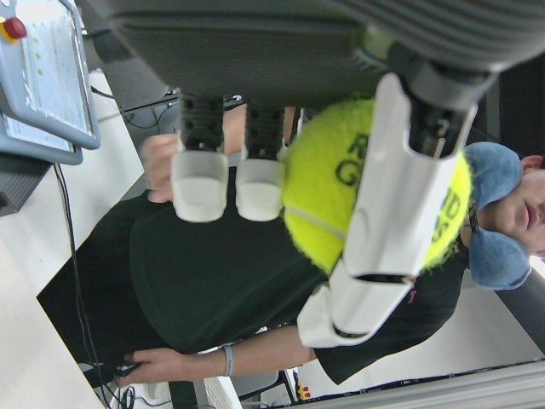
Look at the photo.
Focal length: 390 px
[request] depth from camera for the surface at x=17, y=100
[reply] around 20.6 in
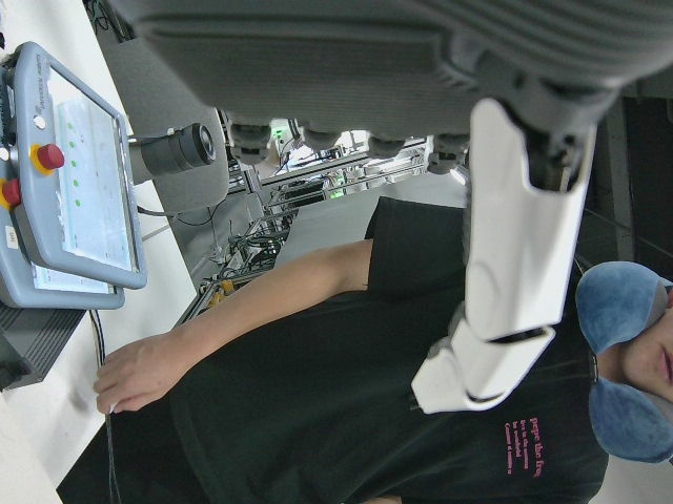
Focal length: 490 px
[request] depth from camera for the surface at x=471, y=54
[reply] around 3.2 in
